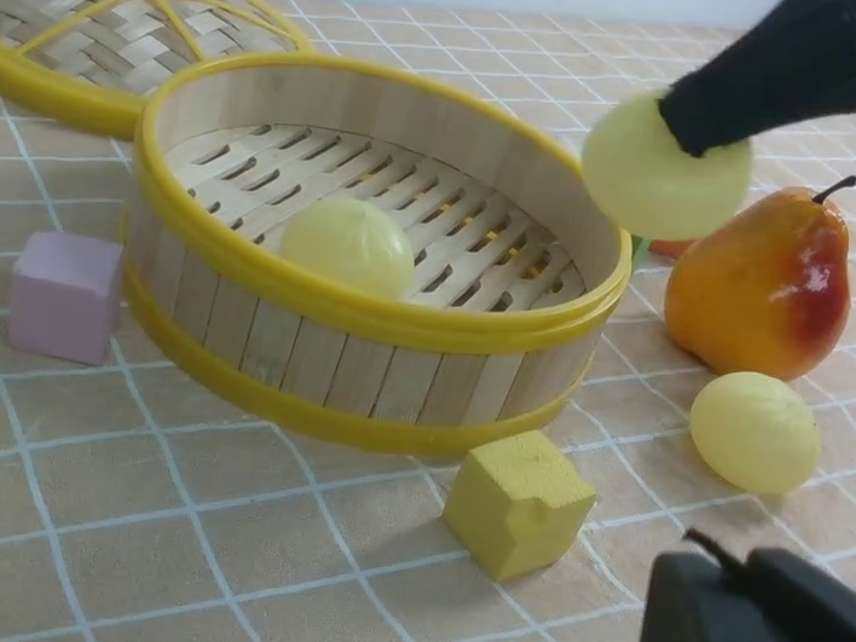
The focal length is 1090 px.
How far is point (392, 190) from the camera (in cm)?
54.8
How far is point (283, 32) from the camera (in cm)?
67.2
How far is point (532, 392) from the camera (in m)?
0.435
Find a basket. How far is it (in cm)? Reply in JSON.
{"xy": [424, 374], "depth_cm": 40.8}
